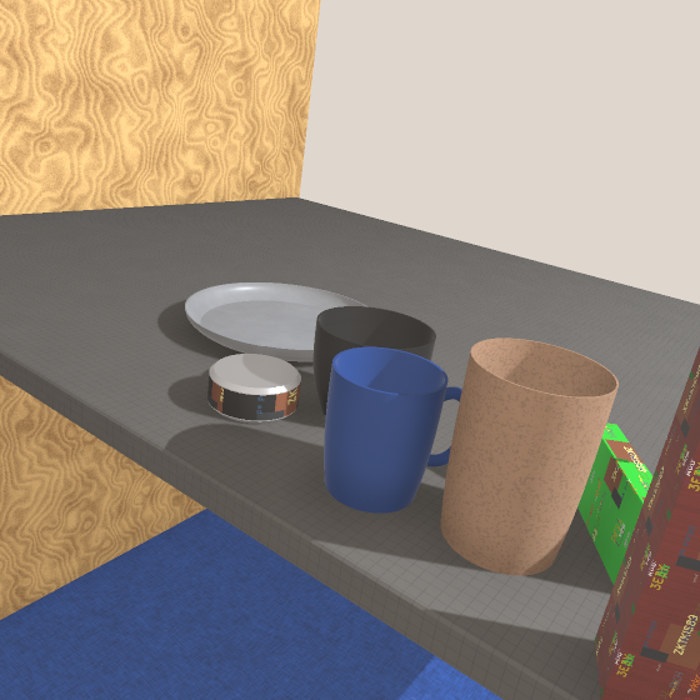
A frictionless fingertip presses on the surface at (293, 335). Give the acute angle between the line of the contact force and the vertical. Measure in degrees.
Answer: 0
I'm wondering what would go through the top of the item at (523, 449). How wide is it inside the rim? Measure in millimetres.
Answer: 93
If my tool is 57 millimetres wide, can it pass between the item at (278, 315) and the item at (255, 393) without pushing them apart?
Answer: nope
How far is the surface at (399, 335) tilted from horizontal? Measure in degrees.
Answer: 88
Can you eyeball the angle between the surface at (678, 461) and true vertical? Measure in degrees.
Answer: 0
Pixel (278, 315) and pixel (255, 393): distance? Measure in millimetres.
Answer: 284
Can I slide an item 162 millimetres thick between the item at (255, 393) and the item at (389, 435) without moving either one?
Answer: nope
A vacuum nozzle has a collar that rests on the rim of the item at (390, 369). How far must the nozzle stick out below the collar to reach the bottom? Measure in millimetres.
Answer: 95
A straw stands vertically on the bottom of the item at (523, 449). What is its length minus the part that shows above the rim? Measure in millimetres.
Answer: 131
